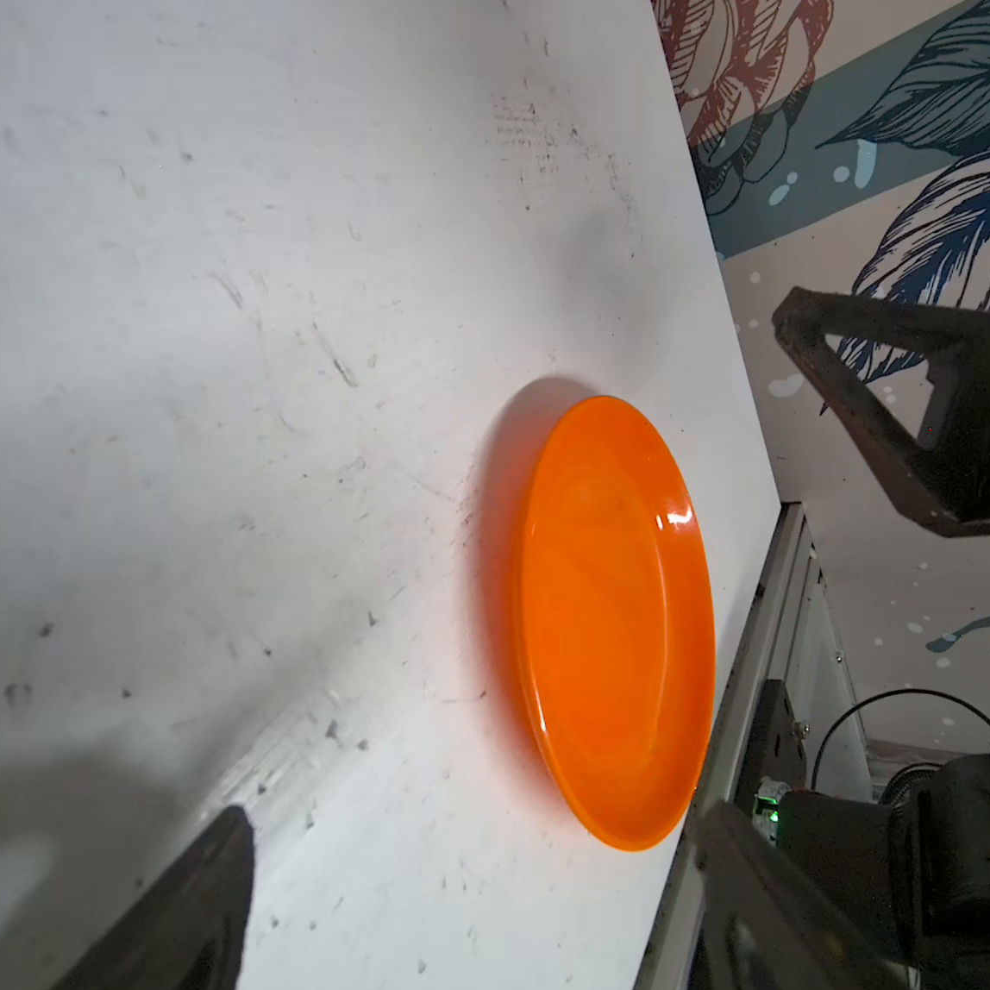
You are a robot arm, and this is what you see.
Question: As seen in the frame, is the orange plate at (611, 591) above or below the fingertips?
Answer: above

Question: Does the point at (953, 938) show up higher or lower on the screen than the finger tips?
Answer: lower

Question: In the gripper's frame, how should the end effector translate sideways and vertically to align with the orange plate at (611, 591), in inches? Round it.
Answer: 2 in right, 2 in down

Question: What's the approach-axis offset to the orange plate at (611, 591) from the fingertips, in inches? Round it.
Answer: about 5 in

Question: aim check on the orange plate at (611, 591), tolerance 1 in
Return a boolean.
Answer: false

